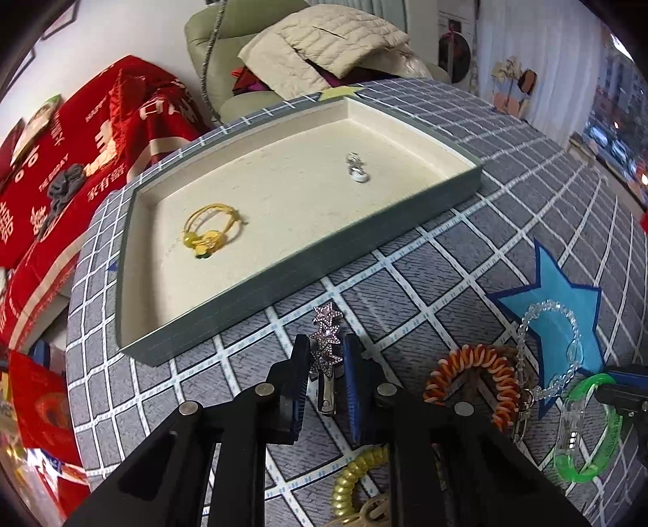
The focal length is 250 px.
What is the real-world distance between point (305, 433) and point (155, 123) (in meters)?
0.911

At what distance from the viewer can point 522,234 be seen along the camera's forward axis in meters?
0.157

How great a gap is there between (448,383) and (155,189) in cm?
32.8

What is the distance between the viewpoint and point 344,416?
0.113 m

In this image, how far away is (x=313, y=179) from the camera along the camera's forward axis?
21.2 centimetres

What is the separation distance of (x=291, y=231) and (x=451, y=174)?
0.151 metres

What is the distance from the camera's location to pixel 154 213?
0.755 feet

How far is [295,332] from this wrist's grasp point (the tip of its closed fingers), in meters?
0.021

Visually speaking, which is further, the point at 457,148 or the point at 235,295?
the point at 457,148

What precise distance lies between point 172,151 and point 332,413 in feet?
2.943

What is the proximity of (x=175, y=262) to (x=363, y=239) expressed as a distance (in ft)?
0.498

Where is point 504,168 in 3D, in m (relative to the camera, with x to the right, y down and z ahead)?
(0.195, -0.120, 0.204)

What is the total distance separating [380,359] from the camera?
0.414ft

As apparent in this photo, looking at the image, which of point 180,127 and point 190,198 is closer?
point 190,198

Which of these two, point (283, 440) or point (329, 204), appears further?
point (329, 204)

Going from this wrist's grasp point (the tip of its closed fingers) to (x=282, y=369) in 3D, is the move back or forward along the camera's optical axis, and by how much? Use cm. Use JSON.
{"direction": "back", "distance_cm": 3.8}

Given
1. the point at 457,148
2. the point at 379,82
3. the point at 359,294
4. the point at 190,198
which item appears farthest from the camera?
the point at 379,82

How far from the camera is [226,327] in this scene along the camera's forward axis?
14.4 cm

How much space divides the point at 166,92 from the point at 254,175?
1.143 meters

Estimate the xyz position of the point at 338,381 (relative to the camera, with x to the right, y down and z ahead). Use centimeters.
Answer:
(0.6, 5.4, 12.2)

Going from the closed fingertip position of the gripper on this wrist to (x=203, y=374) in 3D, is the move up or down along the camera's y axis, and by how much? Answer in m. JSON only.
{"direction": "down", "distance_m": 0.024}

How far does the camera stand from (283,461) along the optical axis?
0.102 meters

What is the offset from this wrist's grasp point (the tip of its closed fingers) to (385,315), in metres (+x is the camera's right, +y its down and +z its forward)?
(0.034, -0.013, 0.009)

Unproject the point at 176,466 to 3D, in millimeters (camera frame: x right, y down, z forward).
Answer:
(-37, 47, 40)

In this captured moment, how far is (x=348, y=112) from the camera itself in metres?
0.279

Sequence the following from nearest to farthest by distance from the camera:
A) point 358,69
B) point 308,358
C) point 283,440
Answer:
point 283,440 → point 308,358 → point 358,69

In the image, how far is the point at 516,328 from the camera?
121 millimetres
